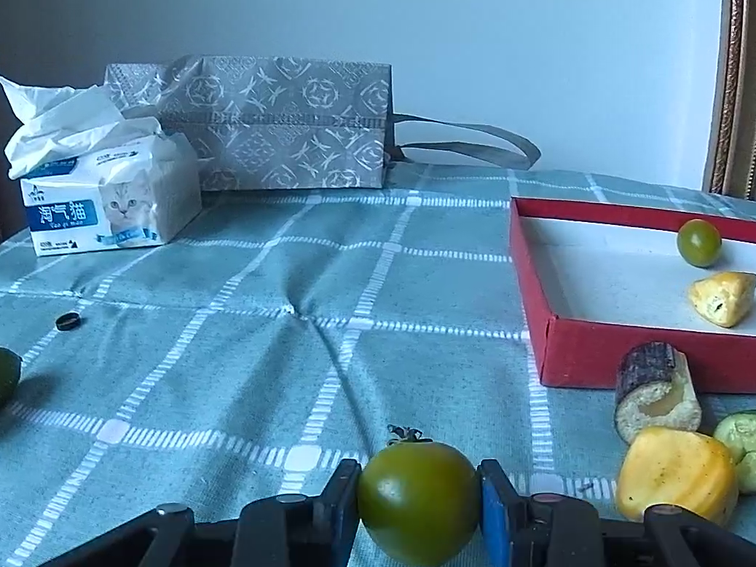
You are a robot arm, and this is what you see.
Query: If the green tomato seen at (419, 504) tows the tissue pack behind it, which way is the pair heading in the image, right or left?
Result: right
Query: Suppose the green tomato seen at (419, 504) gets carried past the tissue pack to its far side. Would it go left or right across the image?
Result: left
Query: A horizontal line sweeps down the photo from the top edge. Which of the tissue pack or the green tomato seen at (419, 504) does it touch first?
Result: the tissue pack
Query: Does reaching the green tomato seen at (419, 504) with the camera take a longer move than reaching the tissue pack?
Result: no
